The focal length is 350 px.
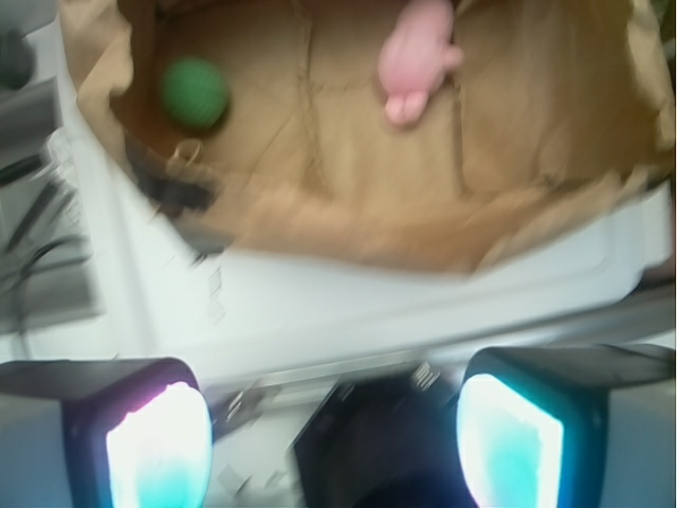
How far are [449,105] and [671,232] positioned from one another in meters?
0.207

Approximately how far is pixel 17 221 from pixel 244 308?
0.181 meters

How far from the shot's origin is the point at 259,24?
24.3cm

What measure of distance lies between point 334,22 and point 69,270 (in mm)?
261

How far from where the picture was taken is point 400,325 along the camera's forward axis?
0.800ft

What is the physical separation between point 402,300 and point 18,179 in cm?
29.3

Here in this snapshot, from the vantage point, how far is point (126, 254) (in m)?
0.237

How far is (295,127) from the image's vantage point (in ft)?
0.819

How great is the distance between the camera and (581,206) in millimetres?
115

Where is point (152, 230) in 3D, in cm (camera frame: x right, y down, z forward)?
(-11.7, -2.0, 23.8)

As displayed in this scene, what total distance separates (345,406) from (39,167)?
277 millimetres

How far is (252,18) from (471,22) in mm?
157

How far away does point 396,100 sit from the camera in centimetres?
23.9

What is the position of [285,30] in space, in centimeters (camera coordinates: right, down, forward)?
(-2.6, -16.5, 24.4)

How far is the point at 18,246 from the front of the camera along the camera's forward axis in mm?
238

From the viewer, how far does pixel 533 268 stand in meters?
0.243

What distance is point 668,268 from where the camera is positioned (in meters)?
0.250

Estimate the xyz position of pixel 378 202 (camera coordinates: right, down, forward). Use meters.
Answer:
(0.041, -0.041, 0.255)
